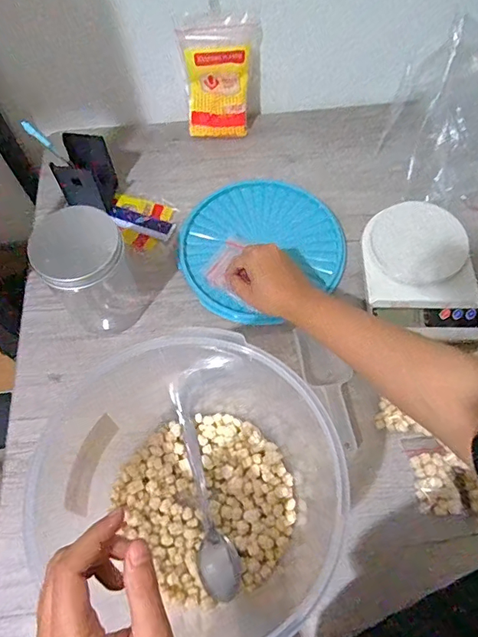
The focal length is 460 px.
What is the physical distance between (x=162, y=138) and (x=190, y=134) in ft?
0.140

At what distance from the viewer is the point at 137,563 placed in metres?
0.240

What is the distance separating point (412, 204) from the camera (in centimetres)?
58.0

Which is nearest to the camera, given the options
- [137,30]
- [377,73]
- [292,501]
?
[292,501]

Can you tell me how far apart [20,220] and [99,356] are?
24.7 centimetres

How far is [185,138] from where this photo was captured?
2.282 ft

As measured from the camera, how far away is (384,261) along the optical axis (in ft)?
1.844

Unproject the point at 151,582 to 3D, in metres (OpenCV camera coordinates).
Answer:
(-0.046, 0.137, 0.240)

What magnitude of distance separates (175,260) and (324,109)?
0.338 metres

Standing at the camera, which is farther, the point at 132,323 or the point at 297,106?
the point at 297,106

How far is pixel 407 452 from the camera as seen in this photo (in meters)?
0.481

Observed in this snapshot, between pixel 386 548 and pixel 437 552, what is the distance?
4.6 centimetres

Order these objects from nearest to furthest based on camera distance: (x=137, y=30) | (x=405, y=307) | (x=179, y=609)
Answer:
(x=179, y=609), (x=405, y=307), (x=137, y=30)

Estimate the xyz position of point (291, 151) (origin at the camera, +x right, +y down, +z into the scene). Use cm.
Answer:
(7.7, -24.4, 67.7)

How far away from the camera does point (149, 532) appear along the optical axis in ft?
1.432

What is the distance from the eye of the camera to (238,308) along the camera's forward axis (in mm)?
556

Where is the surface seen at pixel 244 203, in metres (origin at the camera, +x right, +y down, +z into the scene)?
(0.008, -0.157, 0.627)

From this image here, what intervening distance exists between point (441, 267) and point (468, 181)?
159 mm

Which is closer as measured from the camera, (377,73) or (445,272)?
(445,272)

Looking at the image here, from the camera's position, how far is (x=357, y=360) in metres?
0.404

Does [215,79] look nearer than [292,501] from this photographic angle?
No

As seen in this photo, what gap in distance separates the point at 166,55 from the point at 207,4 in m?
0.086

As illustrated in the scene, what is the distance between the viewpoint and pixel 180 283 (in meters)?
0.580
